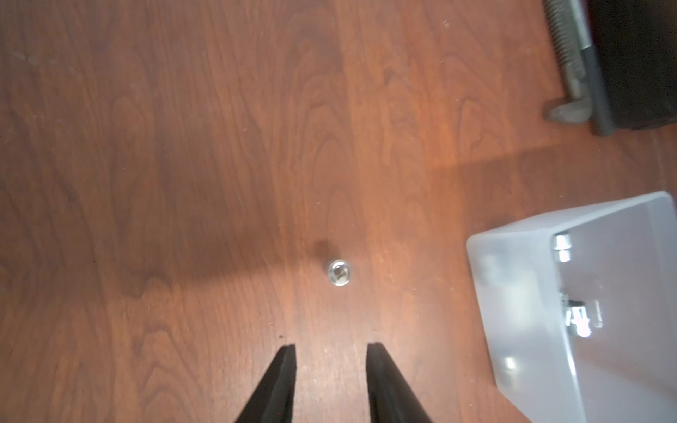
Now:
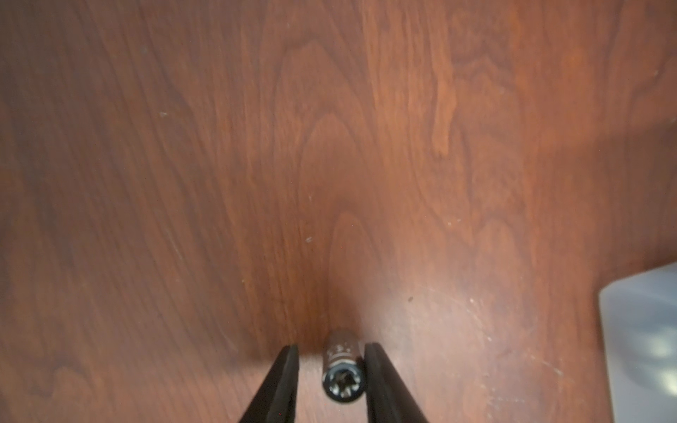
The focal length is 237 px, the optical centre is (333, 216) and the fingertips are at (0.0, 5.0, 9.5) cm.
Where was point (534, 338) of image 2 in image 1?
[437, 267]
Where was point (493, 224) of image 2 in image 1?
[413, 202]
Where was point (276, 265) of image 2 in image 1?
[299, 217]
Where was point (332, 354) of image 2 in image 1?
[331, 267]
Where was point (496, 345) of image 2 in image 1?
[418, 272]
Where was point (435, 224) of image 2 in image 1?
[384, 200]
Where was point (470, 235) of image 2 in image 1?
[401, 207]
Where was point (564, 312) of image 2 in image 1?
[451, 253]
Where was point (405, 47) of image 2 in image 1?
[368, 113]
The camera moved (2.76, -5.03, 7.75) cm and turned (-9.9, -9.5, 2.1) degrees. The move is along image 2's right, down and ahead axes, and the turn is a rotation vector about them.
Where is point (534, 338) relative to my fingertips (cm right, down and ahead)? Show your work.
Match in image 1: (437, 267)
Lens distortion: small
Corrected for the turn = (437, 267) rotated by (9.9, 9.5, -2.1) degrees = (486, 223)
Parallax in y = 223 − 338 = -115 px
Pixels from centre = 223 − 216 = 7 px
Depth = (focal length × move down − pixels from centre × move ahead) / parallax = (237 × (-5.03) − 7 × 7.75) / (-115) = (-1192.11 − 54.25) / (-115) = -1246.36 / (-115) = 10.8 cm
Right of the camera ≈ 9.2 cm
Down from the camera ≈ 5.2 cm
From the fingertips = (right, down, depth) − fingertips = (9.2, 5.2, 10.8) − (0.0, 5.0, 9.5) = (9.2, 0.2, 1.3) cm
Would closing now pinch that exact spot? no
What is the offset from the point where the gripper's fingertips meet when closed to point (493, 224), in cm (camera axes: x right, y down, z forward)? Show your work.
Match in image 1: (413, 202)
Lens distortion: small
Corrected for the turn = (413, 202) rotated by (9.9, 9.5, -2.1) degrees = (462, 153)
Parallax in y = 153 − 224 = -71 px
Pixels from centre = 153 − 216 = -63 px
Depth = (focal length × move down − pixels from centre × move ahead) / parallax = (237 × (-5.03) − (-63) × 7.75) / (-71) = (-1192.11 − (-488.25)) / (-71) = -703.86 / (-71) = 9.9 cm
Right of the camera = (x − centre x) × depth / focal length = (493 − 333) × 9.9 / 237 = 6.7 cm
Down from the camera = (y − centre y) × depth / focal length = (224 − 216) × 9.9 / 237 = 0.3 cm
From the fingertips = (right, down, depth) − fingertips = (6.7, 0.3, 9.9) − (0.0, 5.0, 9.5) = (6.7, -4.7, 0.4) cm
Would closing now pinch that exact spot? no
